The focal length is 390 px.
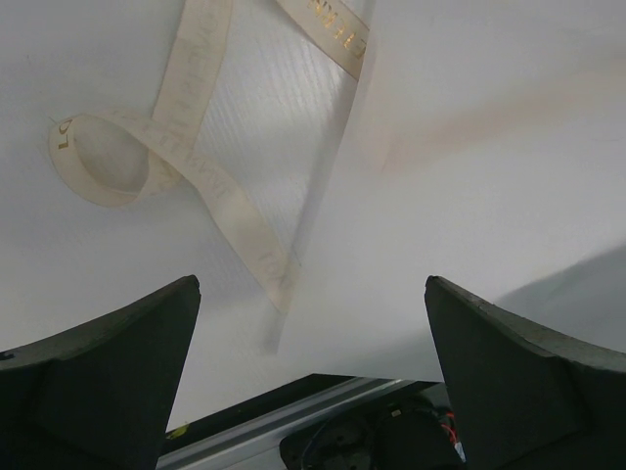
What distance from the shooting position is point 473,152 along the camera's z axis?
0.251m

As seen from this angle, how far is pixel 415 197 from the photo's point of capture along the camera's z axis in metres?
0.255

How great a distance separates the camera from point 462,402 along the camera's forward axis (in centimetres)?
11.2

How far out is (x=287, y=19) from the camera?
7.95 inches

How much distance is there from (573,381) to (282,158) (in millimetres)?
192

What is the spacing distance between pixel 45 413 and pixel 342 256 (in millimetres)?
208

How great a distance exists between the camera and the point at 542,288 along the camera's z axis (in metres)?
0.309

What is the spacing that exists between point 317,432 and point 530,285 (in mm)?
211

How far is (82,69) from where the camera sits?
0.632 feet

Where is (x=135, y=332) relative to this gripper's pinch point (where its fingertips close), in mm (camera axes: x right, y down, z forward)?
(-44, 6, -52)

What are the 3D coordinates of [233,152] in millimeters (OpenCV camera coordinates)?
(-48, -51, 223)

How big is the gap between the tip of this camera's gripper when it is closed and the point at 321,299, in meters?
0.125

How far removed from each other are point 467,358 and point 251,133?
0.167m

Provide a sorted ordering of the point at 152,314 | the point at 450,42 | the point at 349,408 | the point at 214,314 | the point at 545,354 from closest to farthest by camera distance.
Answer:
the point at 545,354, the point at 152,314, the point at 450,42, the point at 214,314, the point at 349,408

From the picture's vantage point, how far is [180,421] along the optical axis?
0.946ft

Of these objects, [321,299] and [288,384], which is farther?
[288,384]

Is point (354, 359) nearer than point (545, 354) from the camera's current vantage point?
No

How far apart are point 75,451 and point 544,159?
29.6 cm

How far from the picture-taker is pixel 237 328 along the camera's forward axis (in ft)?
0.879

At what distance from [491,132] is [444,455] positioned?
231 mm

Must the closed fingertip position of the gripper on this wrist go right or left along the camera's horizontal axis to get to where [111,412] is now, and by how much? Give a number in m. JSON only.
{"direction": "left", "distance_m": 0.044}

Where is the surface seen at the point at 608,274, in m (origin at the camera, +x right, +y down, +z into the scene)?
(0.245, 0.028, 0.317)

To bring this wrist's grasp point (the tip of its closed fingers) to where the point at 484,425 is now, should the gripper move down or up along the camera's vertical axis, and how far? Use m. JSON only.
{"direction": "down", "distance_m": 0.030}

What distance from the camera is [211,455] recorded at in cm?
30.3

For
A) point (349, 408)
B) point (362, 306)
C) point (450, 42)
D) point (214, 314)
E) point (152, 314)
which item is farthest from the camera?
point (349, 408)

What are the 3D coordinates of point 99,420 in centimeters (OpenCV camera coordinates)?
(-4.6, 3.8, 8.1)
